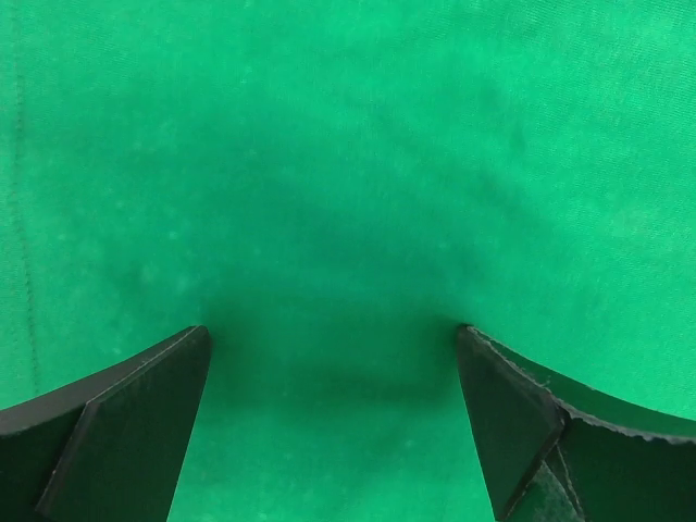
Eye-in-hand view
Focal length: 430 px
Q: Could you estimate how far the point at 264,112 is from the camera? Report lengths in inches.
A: around 5.4 in
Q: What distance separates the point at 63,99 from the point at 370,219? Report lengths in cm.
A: around 10.7 cm
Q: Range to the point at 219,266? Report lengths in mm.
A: around 145 mm
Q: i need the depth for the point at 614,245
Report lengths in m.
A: around 0.143 m
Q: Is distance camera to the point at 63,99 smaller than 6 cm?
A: no
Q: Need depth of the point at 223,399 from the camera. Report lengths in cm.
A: around 15.4 cm
